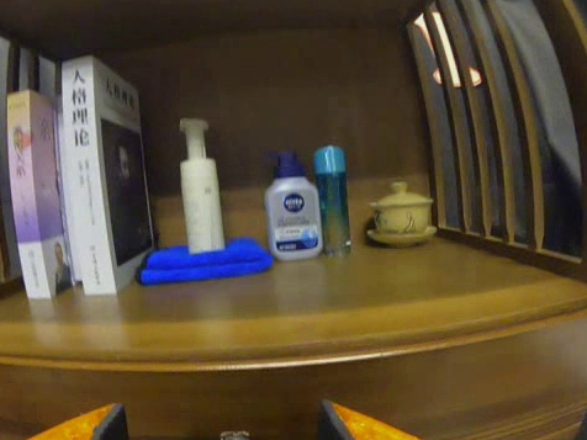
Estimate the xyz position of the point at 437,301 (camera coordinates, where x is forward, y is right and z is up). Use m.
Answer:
(0.271, 0.104, -0.064)

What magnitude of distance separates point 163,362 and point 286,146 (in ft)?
1.333

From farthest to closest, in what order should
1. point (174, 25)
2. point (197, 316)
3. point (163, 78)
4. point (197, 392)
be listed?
point (163, 78) > point (174, 25) > point (197, 316) > point (197, 392)

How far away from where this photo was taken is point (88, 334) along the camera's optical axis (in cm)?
23.5

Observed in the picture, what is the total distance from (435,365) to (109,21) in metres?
0.537

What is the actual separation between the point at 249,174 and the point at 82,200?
0.252 metres

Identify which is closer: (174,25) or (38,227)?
(38,227)

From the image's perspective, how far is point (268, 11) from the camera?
1.563 ft

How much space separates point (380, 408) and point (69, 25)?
0.556 m

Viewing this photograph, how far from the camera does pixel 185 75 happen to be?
533 mm

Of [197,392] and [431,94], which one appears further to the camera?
[431,94]

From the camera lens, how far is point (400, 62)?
556 millimetres

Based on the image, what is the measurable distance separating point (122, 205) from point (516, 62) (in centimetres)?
43.2

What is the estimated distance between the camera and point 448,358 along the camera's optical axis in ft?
0.679

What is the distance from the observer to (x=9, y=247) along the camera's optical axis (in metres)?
0.354

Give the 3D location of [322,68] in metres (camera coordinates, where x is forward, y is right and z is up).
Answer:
(0.548, 0.049, 0.251)

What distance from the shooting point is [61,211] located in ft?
1.206

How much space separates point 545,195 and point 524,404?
904 millimetres

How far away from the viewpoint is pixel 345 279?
0.357 metres

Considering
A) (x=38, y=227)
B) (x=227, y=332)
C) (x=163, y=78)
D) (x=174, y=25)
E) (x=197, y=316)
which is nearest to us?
(x=227, y=332)

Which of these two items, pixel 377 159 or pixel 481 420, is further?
pixel 377 159

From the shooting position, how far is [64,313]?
0.911 feet

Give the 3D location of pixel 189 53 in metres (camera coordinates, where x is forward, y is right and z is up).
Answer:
(0.532, -0.141, 0.283)
